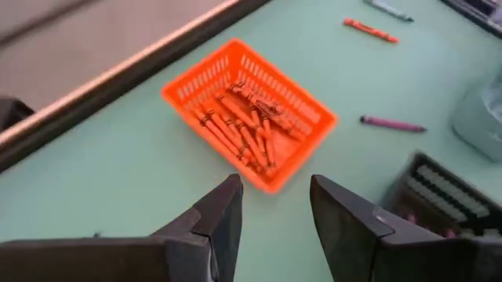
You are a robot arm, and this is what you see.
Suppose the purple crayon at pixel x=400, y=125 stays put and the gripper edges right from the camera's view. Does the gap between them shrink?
Yes.

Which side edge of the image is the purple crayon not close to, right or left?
Left.

